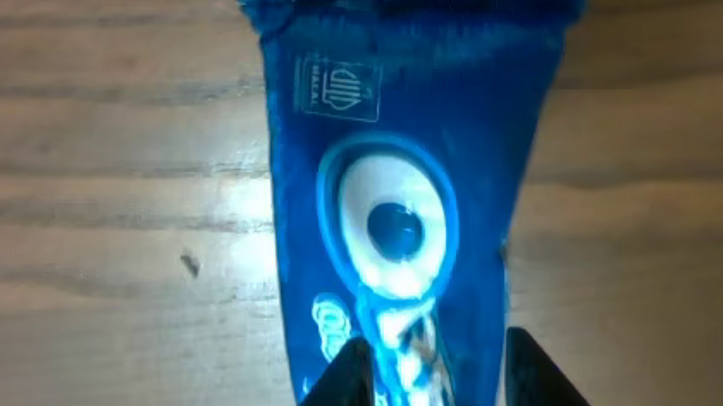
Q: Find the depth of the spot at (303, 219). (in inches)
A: around 4.3 inches
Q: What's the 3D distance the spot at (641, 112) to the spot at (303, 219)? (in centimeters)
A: around 8.2 centimeters
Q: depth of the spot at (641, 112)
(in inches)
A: around 4.9 inches
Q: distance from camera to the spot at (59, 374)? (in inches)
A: around 6.5 inches
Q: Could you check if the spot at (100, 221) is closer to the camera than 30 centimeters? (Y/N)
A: Y
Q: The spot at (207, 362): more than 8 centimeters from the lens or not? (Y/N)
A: Y
